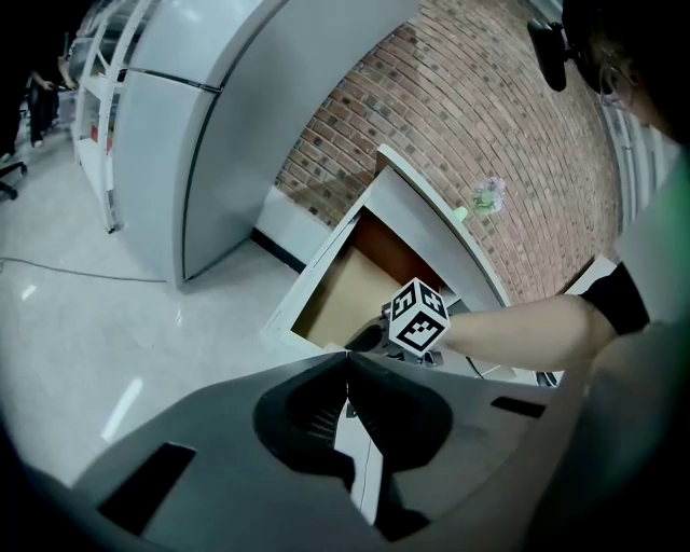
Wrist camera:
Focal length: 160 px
1. Of the drawer at 339,298 and the surface at 463,202, which lies nearer to the camera?
The drawer at 339,298.
2. how far away is the surface at 268,271 from the surface at 463,202
Around 44.5 in.
3. what is distance of the surface at 251,181 to the camera
It's about 22.2 in away.
4. For the log: distance between the surface at 482,272 and the drawer at 339,298?
12.9 in or so.
5. Is the surface at 252,217 more in the foreground than the surface at 482,272?
No
6. Let me know the depth of the surface at 403,339.
Its depth is about 7.2 in.
7. depth from camera for the surface at 268,271
That's 34.6 in.
